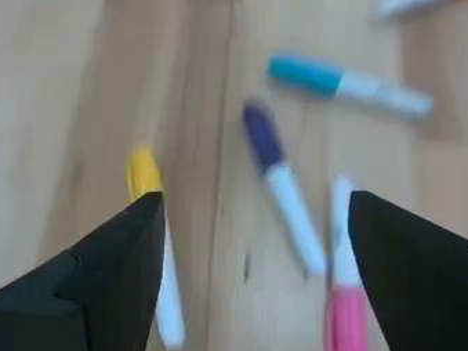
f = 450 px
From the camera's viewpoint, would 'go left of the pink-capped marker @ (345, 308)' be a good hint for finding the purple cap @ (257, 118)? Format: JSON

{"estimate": "yes"}

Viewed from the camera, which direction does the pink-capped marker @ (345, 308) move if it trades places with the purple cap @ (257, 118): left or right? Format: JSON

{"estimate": "left"}

